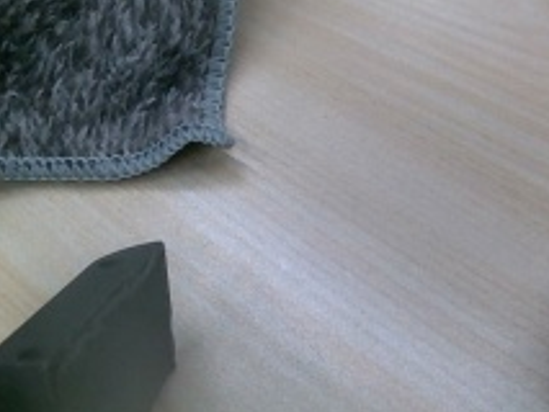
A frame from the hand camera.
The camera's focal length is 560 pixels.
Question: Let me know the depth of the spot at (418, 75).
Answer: ~0.136 metres

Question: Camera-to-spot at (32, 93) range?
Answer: ~0.127 metres

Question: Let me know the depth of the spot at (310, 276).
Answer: ~0.110 metres

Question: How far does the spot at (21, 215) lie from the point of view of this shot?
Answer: ~0.125 metres

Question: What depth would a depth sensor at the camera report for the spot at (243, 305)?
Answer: ~0.109 metres

